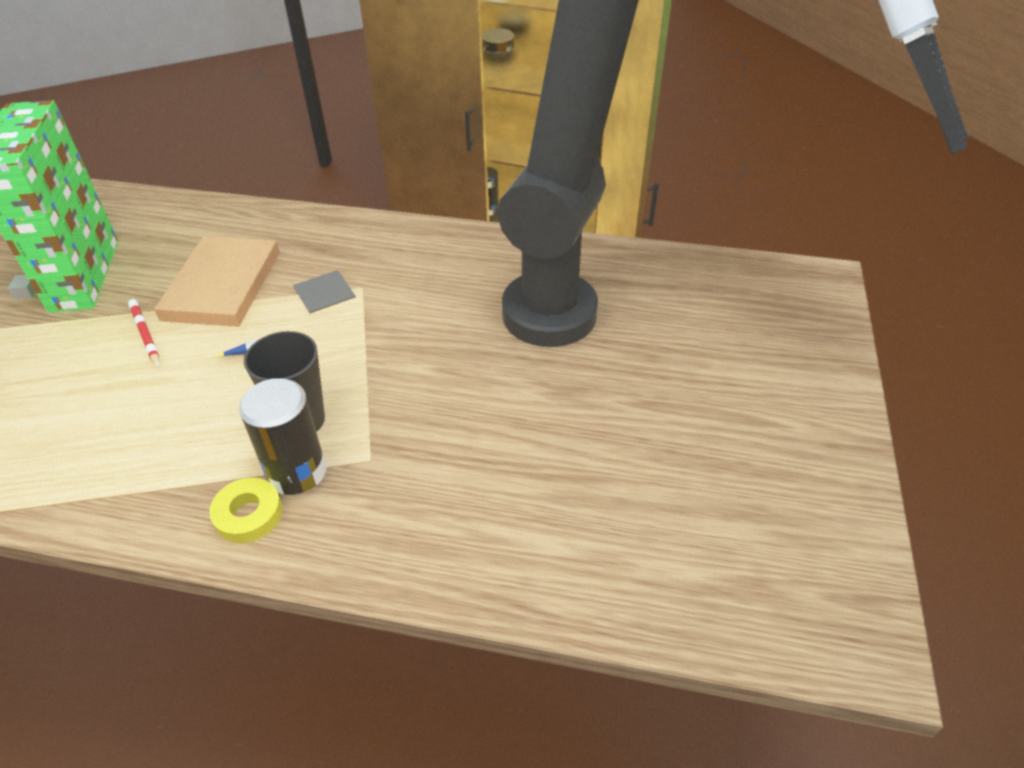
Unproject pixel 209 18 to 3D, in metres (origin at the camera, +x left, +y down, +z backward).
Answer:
(1.317, -1.591, -3.326)

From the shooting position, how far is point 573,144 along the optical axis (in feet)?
2.65

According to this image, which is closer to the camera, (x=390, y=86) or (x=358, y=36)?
(x=390, y=86)

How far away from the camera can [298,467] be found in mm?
802

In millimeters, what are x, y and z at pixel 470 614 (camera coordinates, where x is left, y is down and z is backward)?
(40, 222, -737)

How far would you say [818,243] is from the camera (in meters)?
2.39

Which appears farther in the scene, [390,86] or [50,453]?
[390,86]

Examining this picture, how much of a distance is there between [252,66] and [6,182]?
2740 millimetres

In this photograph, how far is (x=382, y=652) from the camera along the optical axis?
1481 millimetres

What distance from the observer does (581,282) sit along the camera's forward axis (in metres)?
1.03

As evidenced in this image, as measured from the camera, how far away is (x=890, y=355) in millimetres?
2035

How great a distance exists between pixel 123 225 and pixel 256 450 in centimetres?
63.0

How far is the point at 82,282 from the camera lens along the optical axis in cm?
103.6

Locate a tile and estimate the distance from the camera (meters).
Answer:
(324, 291), 1.074 meters

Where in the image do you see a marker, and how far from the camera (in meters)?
(144, 331), 1.008 meters

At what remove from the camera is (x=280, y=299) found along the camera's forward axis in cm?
106.9

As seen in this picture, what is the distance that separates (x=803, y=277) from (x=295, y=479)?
0.75 meters

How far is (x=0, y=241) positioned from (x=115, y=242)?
188mm
